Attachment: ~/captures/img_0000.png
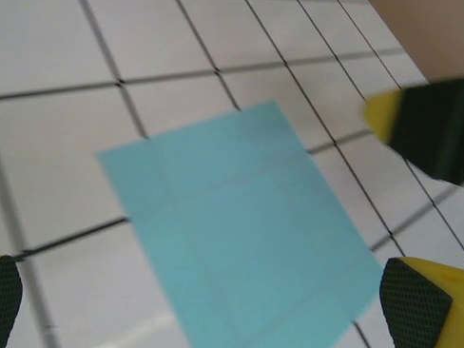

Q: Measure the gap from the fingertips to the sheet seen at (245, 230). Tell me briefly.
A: 7.4 inches in a straight line.
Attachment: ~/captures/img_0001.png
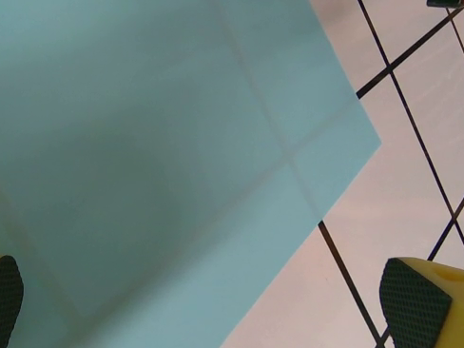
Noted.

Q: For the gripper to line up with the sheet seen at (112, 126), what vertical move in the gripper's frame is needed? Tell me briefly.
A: It's 0.9 inches up.
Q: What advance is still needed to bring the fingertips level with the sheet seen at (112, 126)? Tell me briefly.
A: 1.5 inches from the fingertips.
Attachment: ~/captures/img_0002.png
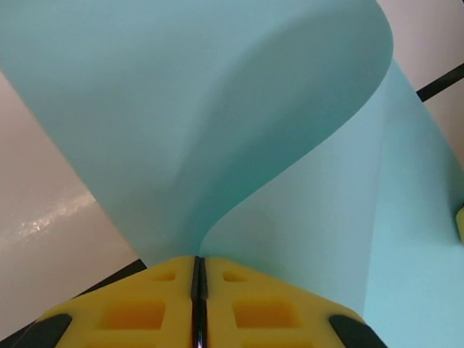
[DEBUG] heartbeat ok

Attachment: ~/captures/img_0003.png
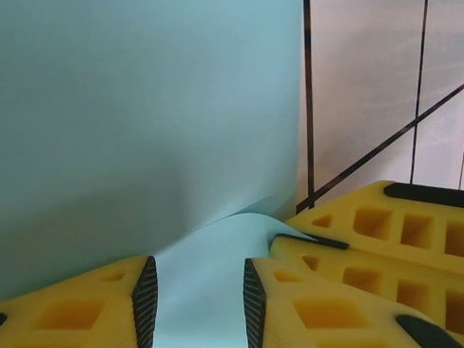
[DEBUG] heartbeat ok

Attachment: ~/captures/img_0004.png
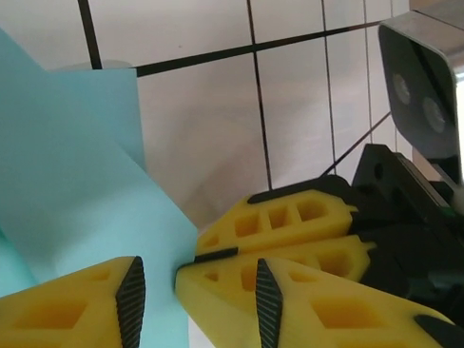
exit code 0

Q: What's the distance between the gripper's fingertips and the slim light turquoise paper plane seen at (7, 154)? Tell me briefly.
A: It measures 2.4 inches.
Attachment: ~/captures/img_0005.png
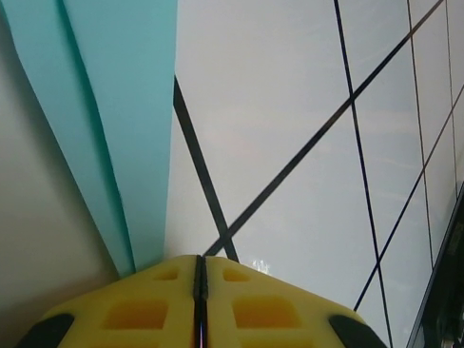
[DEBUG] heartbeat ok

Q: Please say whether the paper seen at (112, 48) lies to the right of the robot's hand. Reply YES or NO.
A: NO
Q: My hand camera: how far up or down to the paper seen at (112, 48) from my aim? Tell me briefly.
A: The paper seen at (112, 48) is 2.1 inches up.
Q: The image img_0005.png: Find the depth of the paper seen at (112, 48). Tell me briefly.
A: The paper seen at (112, 48) sits about 3.0 inches away.
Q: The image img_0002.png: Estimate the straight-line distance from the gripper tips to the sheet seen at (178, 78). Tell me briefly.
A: 2.1 inches, roughly.
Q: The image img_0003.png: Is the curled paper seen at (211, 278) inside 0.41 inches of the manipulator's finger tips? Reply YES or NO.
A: NO
